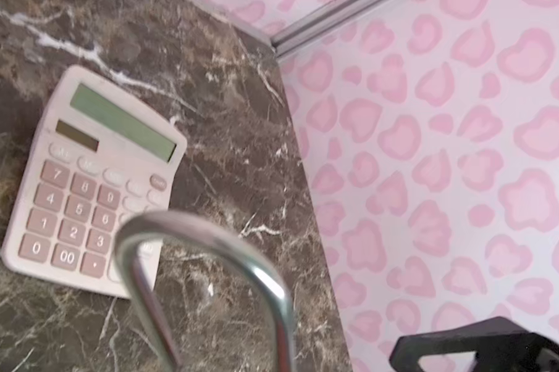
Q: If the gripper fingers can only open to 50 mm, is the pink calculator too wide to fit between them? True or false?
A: true
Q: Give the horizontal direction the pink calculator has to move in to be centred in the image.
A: right
